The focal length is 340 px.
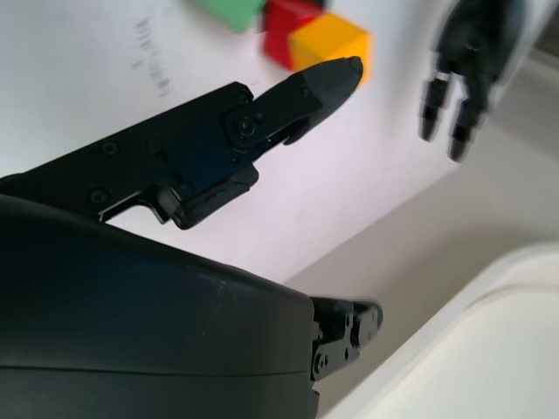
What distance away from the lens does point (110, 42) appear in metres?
0.259

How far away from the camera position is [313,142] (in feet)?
1.612

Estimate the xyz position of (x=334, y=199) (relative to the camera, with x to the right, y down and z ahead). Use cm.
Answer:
(9.0, -2.1, 65.2)

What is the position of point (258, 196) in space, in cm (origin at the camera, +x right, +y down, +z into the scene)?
(-4.1, -2.0, 50.9)

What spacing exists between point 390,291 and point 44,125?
0.907 metres

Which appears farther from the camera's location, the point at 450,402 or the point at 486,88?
the point at 450,402

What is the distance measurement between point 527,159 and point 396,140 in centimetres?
80.2

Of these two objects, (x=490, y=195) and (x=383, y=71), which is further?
(x=490, y=195)

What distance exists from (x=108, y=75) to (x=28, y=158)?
0.098 meters

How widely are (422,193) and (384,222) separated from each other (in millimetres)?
136

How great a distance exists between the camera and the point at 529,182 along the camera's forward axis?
1.106 metres

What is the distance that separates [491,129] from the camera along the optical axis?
1.219 m

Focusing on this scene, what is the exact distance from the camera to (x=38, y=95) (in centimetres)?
25.7

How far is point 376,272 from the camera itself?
99.8 centimetres

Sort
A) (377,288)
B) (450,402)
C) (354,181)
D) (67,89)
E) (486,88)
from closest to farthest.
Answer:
1. (67,89)
2. (486,88)
3. (354,181)
4. (450,402)
5. (377,288)

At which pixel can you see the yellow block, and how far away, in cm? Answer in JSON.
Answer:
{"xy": [335, 42], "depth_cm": 27.0}

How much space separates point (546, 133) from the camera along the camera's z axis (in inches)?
47.23

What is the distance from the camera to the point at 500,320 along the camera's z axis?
874mm
